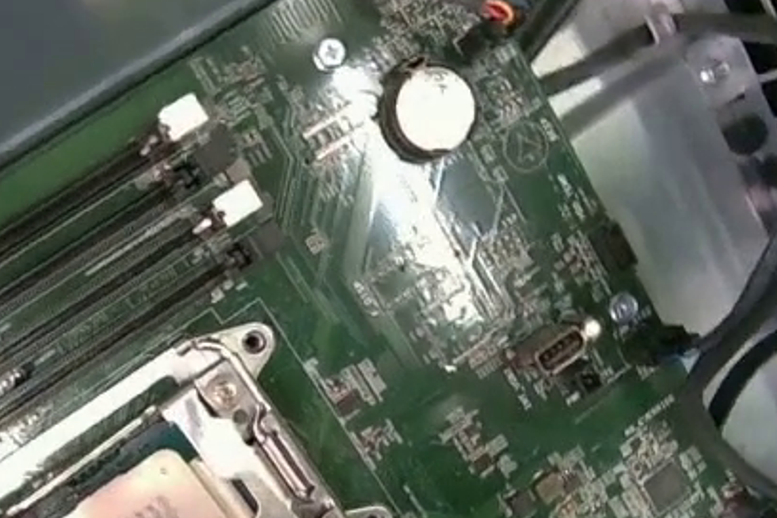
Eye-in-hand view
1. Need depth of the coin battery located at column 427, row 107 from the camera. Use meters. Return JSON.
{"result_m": 0.18}
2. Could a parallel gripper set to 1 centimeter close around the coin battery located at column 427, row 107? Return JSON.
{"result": false}
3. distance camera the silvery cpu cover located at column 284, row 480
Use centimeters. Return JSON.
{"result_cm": 18}
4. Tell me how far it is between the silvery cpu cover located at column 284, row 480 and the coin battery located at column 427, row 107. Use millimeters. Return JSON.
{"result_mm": 95}
